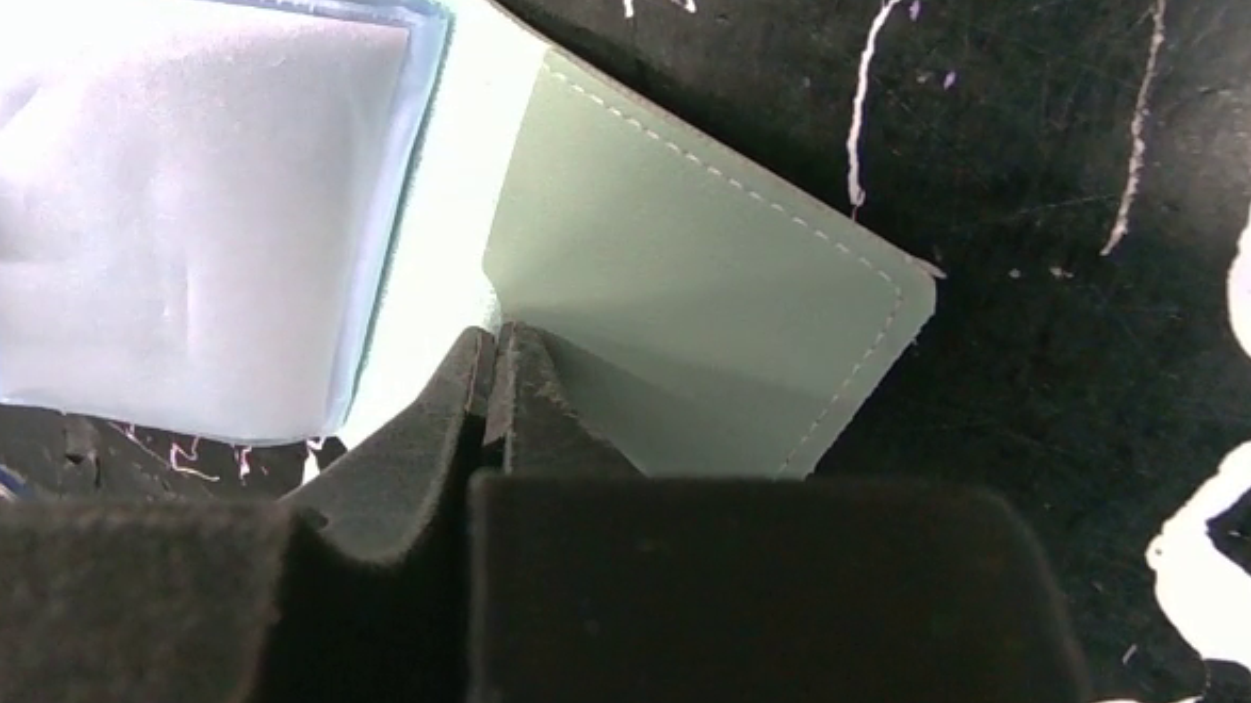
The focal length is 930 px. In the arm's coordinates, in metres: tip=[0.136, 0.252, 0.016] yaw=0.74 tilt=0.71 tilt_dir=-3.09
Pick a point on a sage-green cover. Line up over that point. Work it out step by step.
Sage-green cover: at (727, 312)
Spot straight below the gripper: (519, 328)
Gap right in the picture ≈ 0.037 m
Gap up in the picture ≈ 0.017 m
Picture right, in the arm's axes = (cos(yaw), sin(yaw)) = (cos(0.74), sin(0.74)) = (0.738, 0.674)
Picture up, in the arm's axes = (-sin(yaw), cos(yaw)) = (-0.674, 0.738)
Move = gap right · picture right + gap up · picture up = 0.037 · (0.738, 0.674) + 0.017 · (-0.674, 0.738) = (0.016, 0.037) m
Goal = tip + move = (0.136, 0.252) + (0.016, 0.037) = (0.152, 0.289) m
Distance to move = √(0.016² + 0.037²) = 0.040 m
Lined up before the move (within 0.02 m)? 0.040 ≥ 0.02, so no
